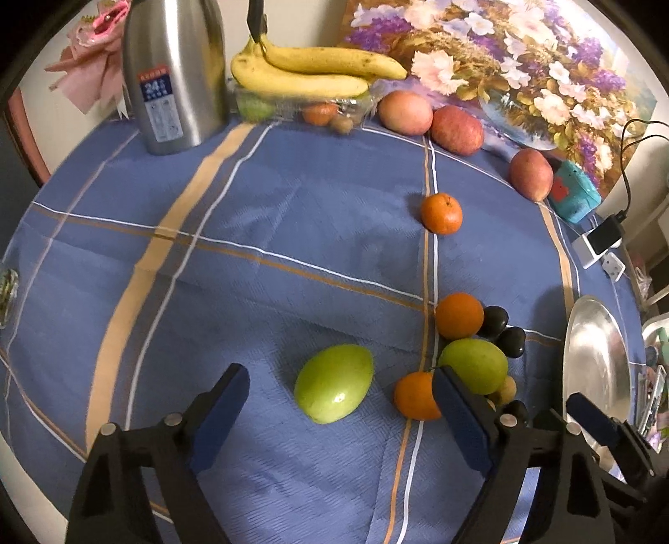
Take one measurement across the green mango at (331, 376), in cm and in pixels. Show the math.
True span ≈ 3.7 cm
Edge pixels: (311, 356), (359, 404)
Span in the image = √((359 − 311)² + (404 − 356)²) = 68 px
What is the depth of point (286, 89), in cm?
20.8
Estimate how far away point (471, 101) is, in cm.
26.5
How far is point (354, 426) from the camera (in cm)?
14.5
